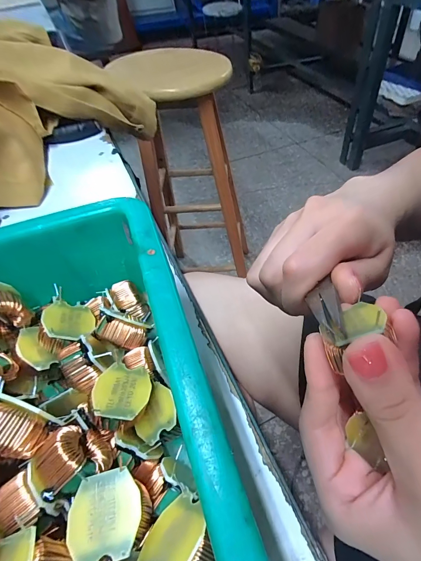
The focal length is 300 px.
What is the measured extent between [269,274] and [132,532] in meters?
0.126

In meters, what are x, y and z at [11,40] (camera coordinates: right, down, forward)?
(-0.246, -0.303, 0.482)

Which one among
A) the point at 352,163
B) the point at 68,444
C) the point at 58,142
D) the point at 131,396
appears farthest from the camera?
the point at 352,163

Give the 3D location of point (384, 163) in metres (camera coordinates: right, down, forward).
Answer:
(1.054, -0.684, 1.723)

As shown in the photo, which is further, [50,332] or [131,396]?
[50,332]

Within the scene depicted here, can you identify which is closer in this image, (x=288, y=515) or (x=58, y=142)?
(x=288, y=515)

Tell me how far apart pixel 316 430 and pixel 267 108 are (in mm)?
2814

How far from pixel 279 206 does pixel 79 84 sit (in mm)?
1202

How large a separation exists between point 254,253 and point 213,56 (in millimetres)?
727

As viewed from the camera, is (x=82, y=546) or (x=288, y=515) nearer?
(x=82, y=546)

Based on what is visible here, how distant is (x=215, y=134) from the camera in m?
0.888

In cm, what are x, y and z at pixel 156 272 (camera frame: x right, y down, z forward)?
(-2.4, -0.2, 15.5)

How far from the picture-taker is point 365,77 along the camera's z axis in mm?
1668

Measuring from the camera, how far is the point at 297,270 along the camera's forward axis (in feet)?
0.458

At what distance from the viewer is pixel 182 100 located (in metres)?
0.707

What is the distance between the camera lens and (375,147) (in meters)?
1.727

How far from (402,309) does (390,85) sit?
7.252ft

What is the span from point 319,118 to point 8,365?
246.2cm

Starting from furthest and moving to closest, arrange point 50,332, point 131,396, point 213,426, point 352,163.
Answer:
point 352,163 → point 50,332 → point 131,396 → point 213,426

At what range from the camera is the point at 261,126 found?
7.274 feet

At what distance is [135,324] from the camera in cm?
18.6

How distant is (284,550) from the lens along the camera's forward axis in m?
0.125

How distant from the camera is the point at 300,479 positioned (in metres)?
0.707
